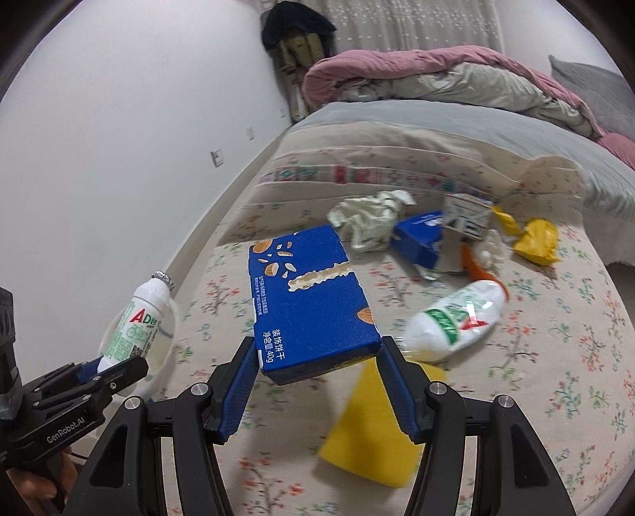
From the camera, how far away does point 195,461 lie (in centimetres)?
4.3

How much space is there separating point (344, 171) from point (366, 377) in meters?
0.235

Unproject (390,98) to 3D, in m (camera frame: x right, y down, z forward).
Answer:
(0.301, -0.757, 0.790)

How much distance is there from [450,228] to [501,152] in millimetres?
167

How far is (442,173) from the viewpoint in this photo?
10.62 inches

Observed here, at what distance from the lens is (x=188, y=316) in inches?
10.40

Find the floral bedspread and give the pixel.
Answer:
(556,357)

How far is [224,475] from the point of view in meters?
0.139

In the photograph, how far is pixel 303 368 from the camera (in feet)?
0.344

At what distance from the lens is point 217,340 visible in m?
0.233

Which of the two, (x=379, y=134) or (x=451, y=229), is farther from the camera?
(x=379, y=134)

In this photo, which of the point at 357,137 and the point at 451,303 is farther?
the point at 357,137

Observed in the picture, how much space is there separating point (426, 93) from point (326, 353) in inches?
42.98

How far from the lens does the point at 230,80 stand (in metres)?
1.085

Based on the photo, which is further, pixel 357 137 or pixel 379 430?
pixel 357 137

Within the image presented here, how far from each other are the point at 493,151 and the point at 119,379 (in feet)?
1.514

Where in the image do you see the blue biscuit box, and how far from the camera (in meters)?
(310,298), 0.125 meters

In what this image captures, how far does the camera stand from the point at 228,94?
1093 mm

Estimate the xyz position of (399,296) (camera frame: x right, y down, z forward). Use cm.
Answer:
(7.9, 1.7, 23.1)
